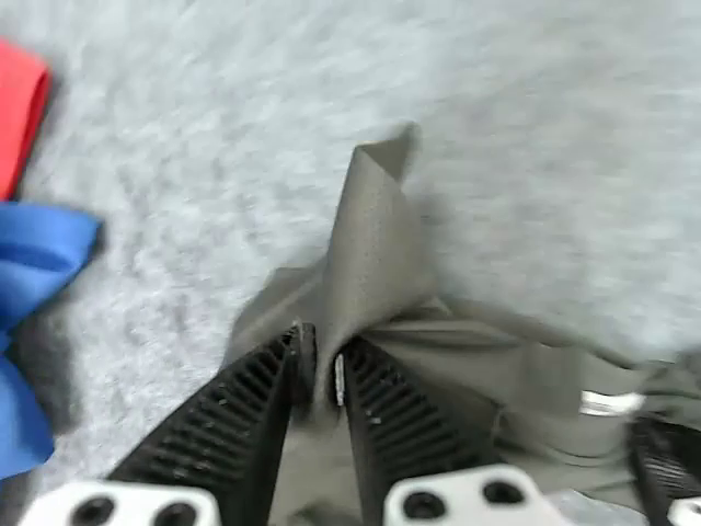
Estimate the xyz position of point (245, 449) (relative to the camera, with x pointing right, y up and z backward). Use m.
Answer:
(-0.016, -0.034, -0.088)

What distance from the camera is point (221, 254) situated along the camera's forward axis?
0.714 ft

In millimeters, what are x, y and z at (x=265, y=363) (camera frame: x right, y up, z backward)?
(-17, -25, -118)

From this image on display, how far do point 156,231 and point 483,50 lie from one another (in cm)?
15.8

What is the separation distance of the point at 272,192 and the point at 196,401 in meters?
0.128

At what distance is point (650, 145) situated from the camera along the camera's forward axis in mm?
222

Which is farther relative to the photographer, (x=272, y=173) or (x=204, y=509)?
(x=272, y=173)

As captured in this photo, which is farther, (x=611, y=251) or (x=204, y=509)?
(x=611, y=251)

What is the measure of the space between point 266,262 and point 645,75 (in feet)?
0.602

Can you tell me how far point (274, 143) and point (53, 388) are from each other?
147 mm

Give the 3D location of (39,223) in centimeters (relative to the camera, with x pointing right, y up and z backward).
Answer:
(-11.8, 1.4, -19.9)

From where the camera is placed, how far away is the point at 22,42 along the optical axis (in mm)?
195

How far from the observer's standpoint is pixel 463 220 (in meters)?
0.223

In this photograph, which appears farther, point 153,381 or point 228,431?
point 153,381

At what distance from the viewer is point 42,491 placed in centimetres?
23.3

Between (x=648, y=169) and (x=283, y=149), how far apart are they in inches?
6.44

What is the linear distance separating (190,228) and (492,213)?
13.3 cm

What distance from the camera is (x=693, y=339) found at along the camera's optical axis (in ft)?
0.800

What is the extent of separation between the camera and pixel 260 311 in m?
0.220

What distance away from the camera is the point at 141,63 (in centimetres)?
20.0

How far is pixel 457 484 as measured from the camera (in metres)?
0.074
